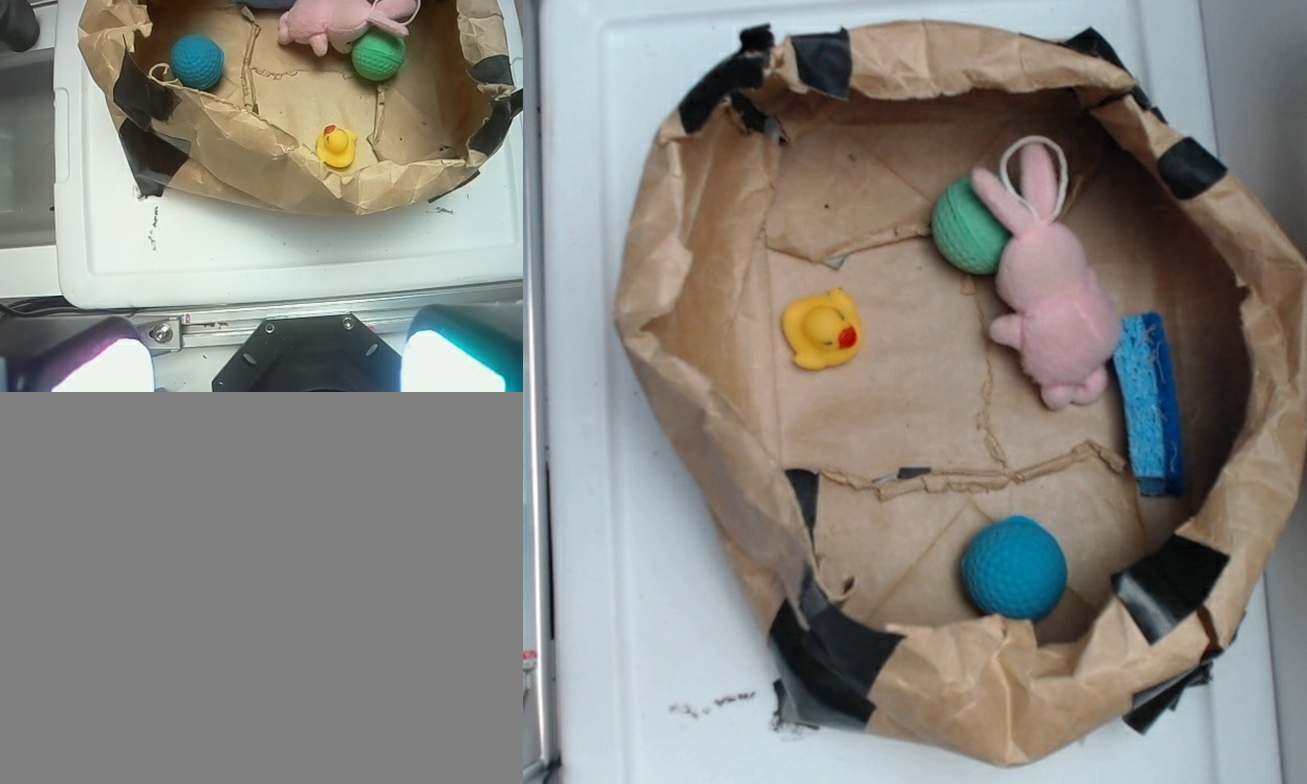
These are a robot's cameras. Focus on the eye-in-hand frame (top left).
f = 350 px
> the green ball at x=378, y=55, width
Answer in centimetres.
4.0 cm
